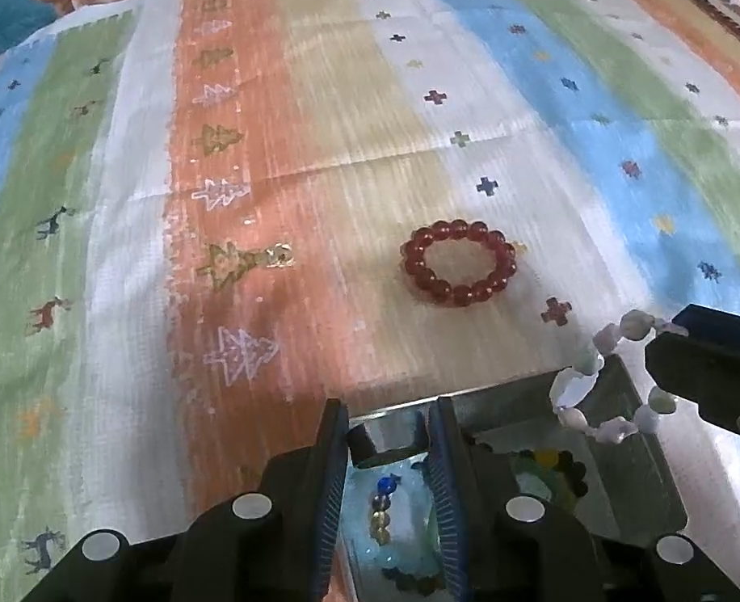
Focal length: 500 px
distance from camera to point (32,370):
267 millimeters
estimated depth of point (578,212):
335 millimeters
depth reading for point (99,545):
64 millimeters
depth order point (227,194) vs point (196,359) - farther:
Point (227,194)
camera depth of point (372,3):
506 millimeters
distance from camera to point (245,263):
309 millimeters
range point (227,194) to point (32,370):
185 millimeters
